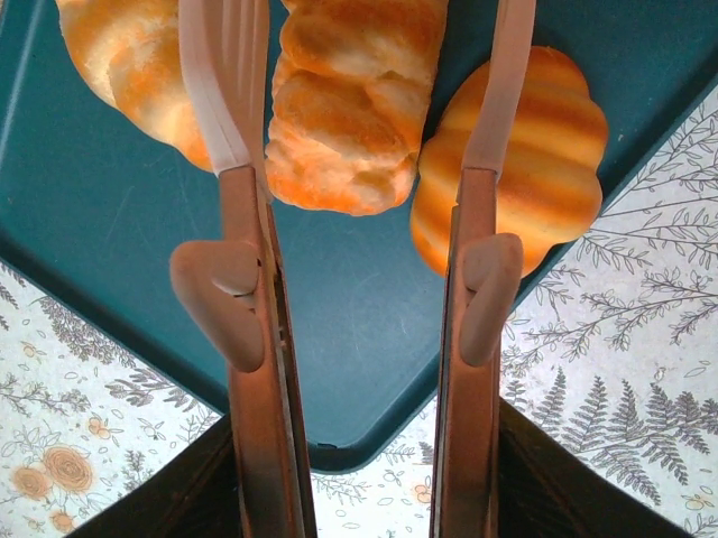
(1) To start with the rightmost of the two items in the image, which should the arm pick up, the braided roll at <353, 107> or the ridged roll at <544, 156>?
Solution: The ridged roll
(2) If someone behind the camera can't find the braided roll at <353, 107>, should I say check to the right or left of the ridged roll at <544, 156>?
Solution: Left
